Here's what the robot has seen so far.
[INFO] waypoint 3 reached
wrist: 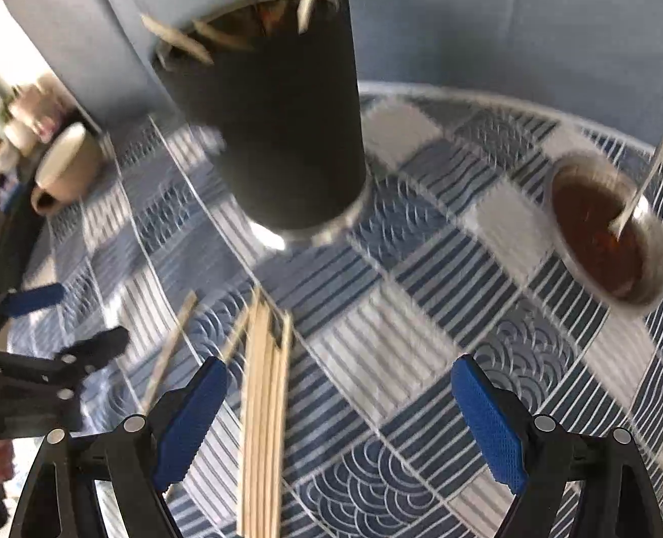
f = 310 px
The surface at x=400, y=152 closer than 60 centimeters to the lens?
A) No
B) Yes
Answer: B)
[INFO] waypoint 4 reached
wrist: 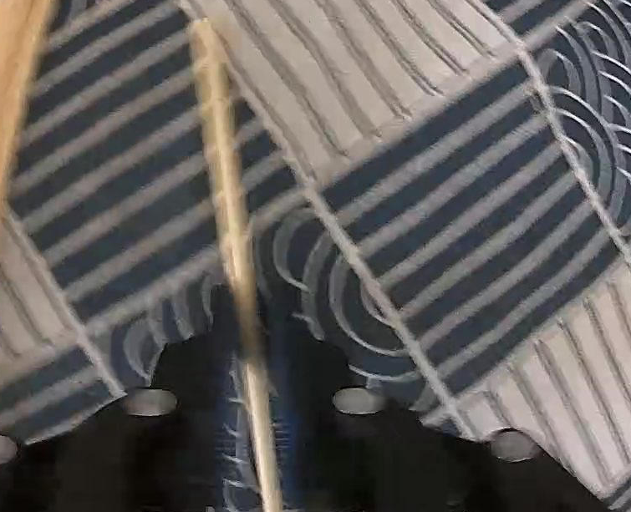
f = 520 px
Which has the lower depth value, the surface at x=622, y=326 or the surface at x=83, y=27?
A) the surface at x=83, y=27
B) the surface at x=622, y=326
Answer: A)
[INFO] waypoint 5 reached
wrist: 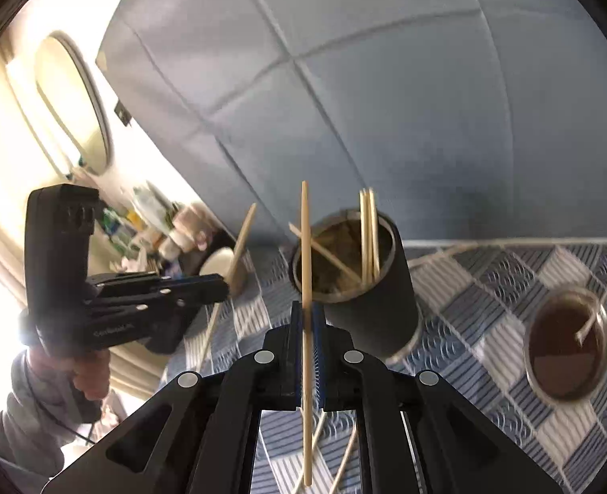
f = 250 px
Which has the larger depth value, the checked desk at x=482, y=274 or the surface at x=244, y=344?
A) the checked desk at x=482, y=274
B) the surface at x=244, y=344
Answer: B)
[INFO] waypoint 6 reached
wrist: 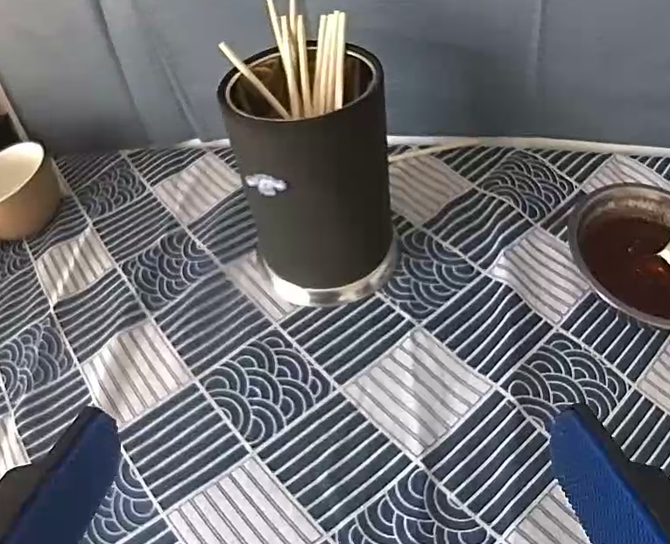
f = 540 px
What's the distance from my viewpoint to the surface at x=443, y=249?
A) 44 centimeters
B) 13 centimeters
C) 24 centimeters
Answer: A)
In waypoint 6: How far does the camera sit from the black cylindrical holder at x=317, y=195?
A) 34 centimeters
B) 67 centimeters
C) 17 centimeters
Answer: A)
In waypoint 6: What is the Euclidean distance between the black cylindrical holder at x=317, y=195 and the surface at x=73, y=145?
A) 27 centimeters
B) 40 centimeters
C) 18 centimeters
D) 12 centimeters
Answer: B)
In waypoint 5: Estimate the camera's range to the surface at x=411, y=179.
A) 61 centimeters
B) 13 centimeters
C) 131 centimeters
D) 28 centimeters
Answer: D)
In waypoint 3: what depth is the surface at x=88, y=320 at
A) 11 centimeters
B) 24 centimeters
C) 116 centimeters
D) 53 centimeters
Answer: B)
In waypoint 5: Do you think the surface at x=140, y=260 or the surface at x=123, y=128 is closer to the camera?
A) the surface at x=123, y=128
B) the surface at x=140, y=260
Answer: A)
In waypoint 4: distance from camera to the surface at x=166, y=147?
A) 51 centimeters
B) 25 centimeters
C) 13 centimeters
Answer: C)
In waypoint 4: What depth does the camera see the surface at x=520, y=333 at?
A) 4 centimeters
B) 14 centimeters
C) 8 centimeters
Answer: B)
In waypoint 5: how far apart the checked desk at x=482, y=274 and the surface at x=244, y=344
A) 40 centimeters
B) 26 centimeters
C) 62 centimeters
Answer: A)
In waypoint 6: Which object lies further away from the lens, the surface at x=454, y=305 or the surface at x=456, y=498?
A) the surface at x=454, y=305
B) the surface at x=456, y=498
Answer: A)
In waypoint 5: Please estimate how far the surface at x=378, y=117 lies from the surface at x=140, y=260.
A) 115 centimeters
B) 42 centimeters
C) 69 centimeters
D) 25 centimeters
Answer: C)
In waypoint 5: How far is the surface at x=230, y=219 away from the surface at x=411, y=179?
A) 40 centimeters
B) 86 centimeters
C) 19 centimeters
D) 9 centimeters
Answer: A)
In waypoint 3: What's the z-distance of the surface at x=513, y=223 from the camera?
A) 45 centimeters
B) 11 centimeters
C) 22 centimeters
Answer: C)
